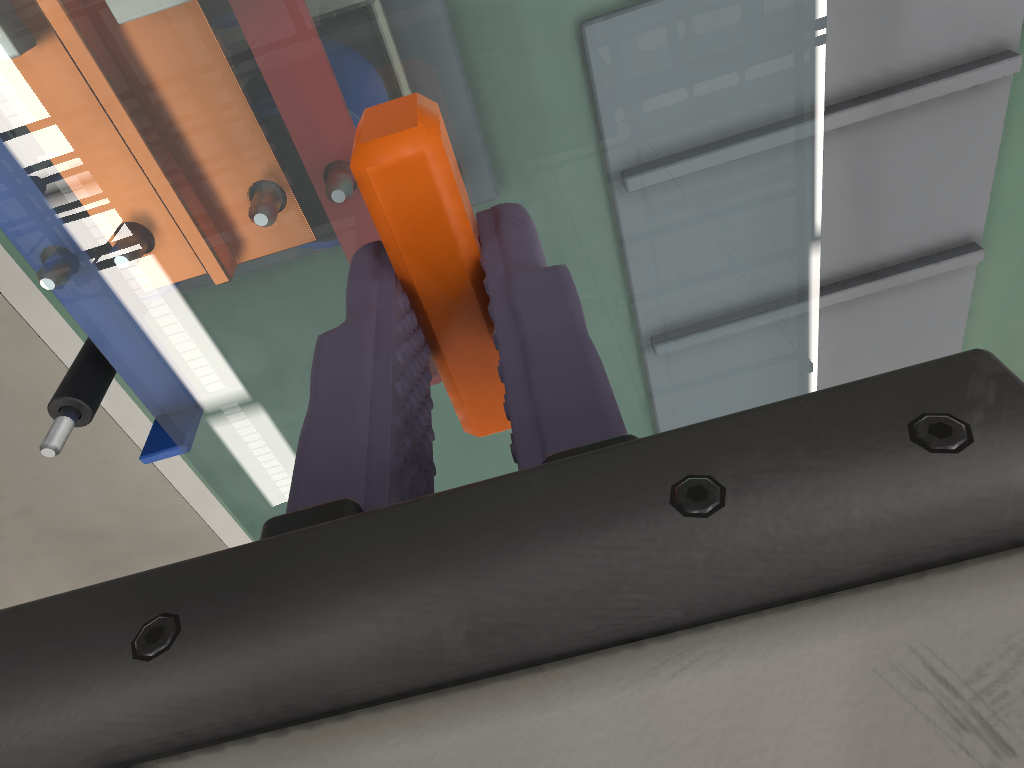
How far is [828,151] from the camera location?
33.5 centimetres

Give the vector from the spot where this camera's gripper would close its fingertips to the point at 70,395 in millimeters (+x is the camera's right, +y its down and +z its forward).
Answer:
(-136, 30, 87)

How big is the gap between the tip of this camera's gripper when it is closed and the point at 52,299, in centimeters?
28.3

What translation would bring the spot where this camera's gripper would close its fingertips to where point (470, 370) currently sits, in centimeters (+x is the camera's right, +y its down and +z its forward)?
(0.5, 2.3, -0.7)

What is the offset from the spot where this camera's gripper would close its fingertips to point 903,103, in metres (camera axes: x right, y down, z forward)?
(0.188, -0.099, 0.164)

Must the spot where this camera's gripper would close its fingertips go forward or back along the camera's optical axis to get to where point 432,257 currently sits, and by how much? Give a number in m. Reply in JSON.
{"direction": "back", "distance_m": 0.024}

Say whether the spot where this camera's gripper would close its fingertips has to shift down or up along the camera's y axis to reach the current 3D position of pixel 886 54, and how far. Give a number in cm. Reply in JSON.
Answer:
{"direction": "up", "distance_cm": 11.9}

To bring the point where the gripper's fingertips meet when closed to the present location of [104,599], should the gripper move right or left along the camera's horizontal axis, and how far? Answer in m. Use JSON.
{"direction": "left", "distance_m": 0.027}

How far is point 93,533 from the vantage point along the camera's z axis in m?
1.628

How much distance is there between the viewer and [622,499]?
0.062 metres

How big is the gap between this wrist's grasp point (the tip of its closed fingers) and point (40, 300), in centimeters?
28.7

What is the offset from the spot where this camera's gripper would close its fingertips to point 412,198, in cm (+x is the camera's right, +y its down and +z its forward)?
(-0.4, -0.6, -3.1)

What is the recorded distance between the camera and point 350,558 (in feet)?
0.214

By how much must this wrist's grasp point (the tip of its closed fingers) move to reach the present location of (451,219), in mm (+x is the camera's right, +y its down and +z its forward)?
(3, -3, -28)

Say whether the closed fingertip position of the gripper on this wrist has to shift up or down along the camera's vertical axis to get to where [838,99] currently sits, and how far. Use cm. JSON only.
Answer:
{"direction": "up", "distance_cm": 10.4}

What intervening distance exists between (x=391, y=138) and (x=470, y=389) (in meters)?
0.053

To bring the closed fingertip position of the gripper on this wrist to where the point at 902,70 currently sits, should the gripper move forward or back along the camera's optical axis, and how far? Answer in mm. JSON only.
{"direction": "forward", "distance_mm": 164}

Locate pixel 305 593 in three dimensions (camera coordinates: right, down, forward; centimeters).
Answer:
(-1.9, 1.9, 6.4)
